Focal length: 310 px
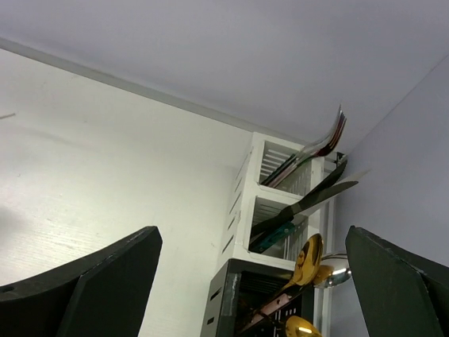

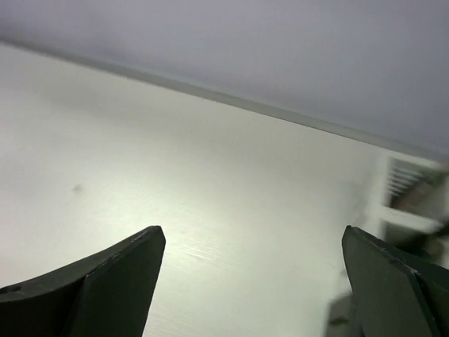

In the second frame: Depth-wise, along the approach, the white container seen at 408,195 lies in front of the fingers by 202 mm.
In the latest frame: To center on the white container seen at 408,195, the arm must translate right.
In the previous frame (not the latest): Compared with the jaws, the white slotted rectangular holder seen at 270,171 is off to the right.
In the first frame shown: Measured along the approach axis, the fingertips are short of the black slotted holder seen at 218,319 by 28 mm.
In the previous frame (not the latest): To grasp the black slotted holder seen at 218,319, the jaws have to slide left.
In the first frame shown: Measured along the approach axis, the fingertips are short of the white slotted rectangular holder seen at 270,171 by 266 mm.
